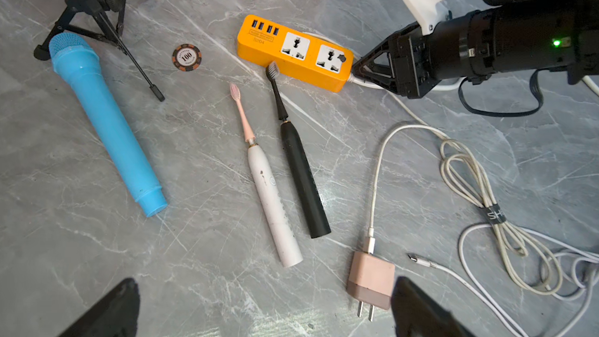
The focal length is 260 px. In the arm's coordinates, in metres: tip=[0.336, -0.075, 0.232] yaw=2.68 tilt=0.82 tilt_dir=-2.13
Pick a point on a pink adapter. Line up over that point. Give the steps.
Pink adapter: pixel (371, 280)
Going straight down, the gripper lands at: (247, 259)
Error right in the picture ≈ 0.134 m
Error up in the picture ≈ -0.020 m
Picture right, in the arm's axes = (cos(yaw), sin(yaw)) = (cos(2.68), sin(2.68)) = (-0.895, 0.445)
Picture up, in the arm's axes = (-sin(yaw), cos(yaw)) = (-0.445, -0.895)
Move = error right · picture right + error up · picture up = 0.134 · (-0.895, 0.445) + (-0.020) · (-0.445, -0.895) = (-0.111, 0.078) m
Target = tip + move = (0.336, -0.075) + (-0.111, 0.078) = (0.225, 0.003) m
Length of the move = √((-0.111)² + 0.078²) = 0.136 m
Lined up already (within 0.02 m)? 0.136 ≥ 0.02, so no
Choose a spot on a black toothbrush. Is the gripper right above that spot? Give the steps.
Black toothbrush: pixel (302, 178)
Going straight down, the gripper lands at: (247, 259)
Error right in the picture ≈ 0.064 m
Error up in the picture ≈ 0.084 m
Picture right, in the arm's axes = (cos(yaw), sin(yaw)) = (cos(2.68), sin(2.68)) = (-0.895, 0.445)
Picture up, in the arm's axes = (-sin(yaw), cos(yaw)) = (-0.445, -0.895)
Move = error right · picture right + error up · picture up = 0.064 · (-0.895, 0.445) + 0.084 · (-0.445, -0.895) = (-0.095, -0.047) m
Target = tip + move = (0.336, -0.075) + (-0.095, -0.047) = (0.241, -0.122) m
Length of the move = √((-0.095)² + (-0.047)²) = 0.106 m
Lined up (within 0.02 m)? 0.106 ≥ 0.02, so no
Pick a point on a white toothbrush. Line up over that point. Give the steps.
White toothbrush: pixel (270, 198)
Going straight down, the gripper lands at: (247, 259)
Error right in the picture ≈ 0.025 m
Error up in the picture ≈ 0.062 m
Picture right, in the arm's axes = (cos(yaw), sin(yaw)) = (cos(2.68), sin(2.68)) = (-0.895, 0.445)
Picture up, in the arm's axes = (-sin(yaw), cos(yaw)) = (-0.445, -0.895)
Move = error right · picture right + error up · picture up = 0.025 · (-0.895, 0.445) + 0.062 · (-0.445, -0.895) = (-0.050, -0.044) m
Target = tip + move = (0.336, -0.075) + (-0.050, -0.044) = (0.286, -0.119) m
Length of the move = √((-0.050)² + (-0.044)²) = 0.067 m
Lined up already (within 0.02 m)? 0.067 ≥ 0.02, so no
